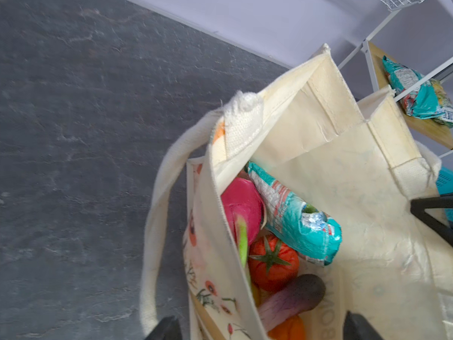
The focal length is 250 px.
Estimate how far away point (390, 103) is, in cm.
26.1
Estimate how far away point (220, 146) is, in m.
0.161
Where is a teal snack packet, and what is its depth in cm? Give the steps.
Location: (304, 226)
Edge pixels: (274, 234), (299, 198)
Size in pixels = √((299 - 274)² + (234 - 198)²) = 44 px
Actual size ≈ 5.5 cm
Depth = focal length · actual size / size in pixels = 250 · 5.5 / 44 = 31.2 cm
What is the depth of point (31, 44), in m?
0.386
